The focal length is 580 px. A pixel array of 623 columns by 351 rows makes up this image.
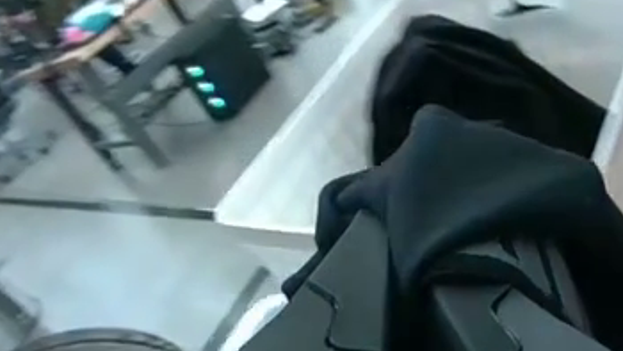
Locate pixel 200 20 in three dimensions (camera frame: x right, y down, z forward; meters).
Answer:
(-0.657, -0.923, 3.423)

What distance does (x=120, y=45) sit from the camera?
3294 millimetres

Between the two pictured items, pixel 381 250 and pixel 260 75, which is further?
pixel 260 75

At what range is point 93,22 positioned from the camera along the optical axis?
3.094 m

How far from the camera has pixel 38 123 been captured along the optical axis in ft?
14.778

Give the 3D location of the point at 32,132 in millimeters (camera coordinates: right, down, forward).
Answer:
(-2120, -331, 4485)

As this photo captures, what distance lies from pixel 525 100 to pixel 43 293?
10.154 ft

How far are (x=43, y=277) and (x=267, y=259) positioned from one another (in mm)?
3085

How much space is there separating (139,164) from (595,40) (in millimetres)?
3437

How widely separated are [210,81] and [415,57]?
9.667 feet

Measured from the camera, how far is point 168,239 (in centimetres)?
282.9

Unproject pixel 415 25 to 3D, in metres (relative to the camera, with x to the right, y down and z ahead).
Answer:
(0.096, -0.138, 0.521)

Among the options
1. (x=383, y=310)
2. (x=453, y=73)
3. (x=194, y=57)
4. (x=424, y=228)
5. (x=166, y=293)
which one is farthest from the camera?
(x=194, y=57)

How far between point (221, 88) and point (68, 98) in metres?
0.902

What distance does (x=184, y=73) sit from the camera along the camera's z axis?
10.784 ft

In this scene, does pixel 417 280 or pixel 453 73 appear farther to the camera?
pixel 453 73

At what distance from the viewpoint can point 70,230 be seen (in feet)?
11.433

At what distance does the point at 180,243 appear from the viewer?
2737 mm

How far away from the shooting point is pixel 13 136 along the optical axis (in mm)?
4430

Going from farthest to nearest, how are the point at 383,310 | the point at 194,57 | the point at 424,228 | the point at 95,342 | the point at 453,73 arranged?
the point at 194,57, the point at 95,342, the point at 453,73, the point at 424,228, the point at 383,310

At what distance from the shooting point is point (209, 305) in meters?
2.236

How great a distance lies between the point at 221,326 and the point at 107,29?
1.792 metres

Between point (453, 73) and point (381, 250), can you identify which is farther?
point (453, 73)
